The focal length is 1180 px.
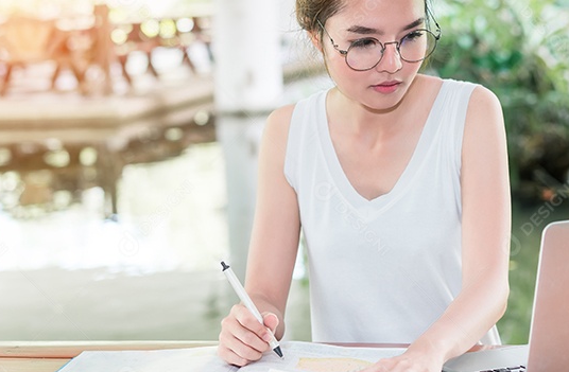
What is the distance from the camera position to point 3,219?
6.73 m

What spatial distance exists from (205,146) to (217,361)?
7.73 m

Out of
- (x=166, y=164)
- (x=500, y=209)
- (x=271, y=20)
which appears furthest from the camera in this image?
(x=271, y=20)

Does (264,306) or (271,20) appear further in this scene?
(271,20)

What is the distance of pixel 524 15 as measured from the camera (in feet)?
21.4

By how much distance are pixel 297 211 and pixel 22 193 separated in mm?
5689

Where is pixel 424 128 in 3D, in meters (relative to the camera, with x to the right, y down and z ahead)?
(0.24, -0.10, 2.04)

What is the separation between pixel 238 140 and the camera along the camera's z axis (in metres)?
9.59

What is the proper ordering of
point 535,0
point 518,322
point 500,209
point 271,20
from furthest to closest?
point 271,20 > point 535,0 > point 518,322 > point 500,209

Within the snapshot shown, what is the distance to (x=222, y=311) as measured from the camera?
4595 millimetres

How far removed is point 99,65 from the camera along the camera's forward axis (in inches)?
454

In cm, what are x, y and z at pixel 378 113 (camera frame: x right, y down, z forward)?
(17, -13, 213)

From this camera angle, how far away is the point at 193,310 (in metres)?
4.65

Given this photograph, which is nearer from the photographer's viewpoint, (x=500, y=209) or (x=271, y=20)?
(x=500, y=209)

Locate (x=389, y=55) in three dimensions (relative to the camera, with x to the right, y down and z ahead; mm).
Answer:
(168, -210, 1897)

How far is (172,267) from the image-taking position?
5.41 metres

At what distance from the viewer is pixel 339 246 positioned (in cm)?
207

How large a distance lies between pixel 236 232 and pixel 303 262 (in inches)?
23.6

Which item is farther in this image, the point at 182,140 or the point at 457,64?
the point at 182,140

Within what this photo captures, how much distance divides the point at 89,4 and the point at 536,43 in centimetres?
1519

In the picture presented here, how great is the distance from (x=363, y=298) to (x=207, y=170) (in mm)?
6189

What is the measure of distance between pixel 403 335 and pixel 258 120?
8.69 metres

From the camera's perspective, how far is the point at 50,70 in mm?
14660
